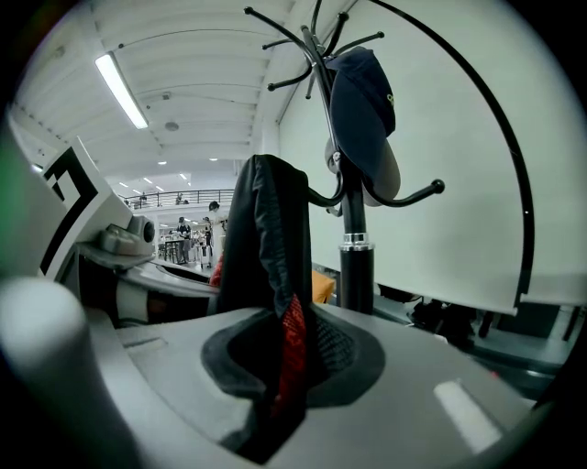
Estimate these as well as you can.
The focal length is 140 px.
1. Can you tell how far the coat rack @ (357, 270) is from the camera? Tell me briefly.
The camera is 172 mm from the coat rack @ (357, 270).
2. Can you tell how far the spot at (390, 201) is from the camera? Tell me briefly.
The camera is 171 mm from the spot at (390, 201).
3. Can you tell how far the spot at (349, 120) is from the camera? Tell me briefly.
The camera is 119 mm from the spot at (349, 120).
